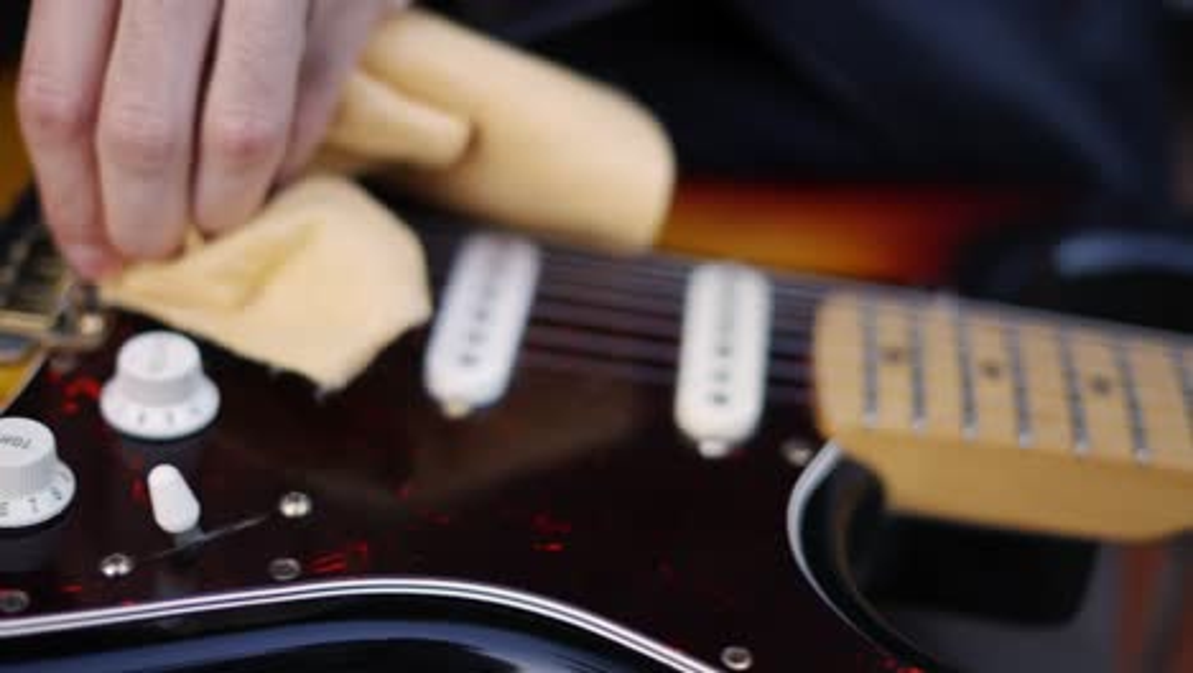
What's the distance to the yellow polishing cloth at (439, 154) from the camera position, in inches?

In camera coordinates, the yellow polishing cloth at (439, 154) has a depth of 39 in.

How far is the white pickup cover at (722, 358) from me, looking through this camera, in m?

Looking through the camera, the white pickup cover at (722, 358) is about 0.96 m away.

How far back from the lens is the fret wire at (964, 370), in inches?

From where the picture was taken, the fret wire at (964, 370) is about 38 in away.

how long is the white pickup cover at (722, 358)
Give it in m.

Measured along its longest side, the white pickup cover at (722, 358) is about 0.08 m.

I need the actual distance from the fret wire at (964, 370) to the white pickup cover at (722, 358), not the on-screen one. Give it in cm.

The fret wire at (964, 370) and the white pickup cover at (722, 358) sit about 10 cm from each other.

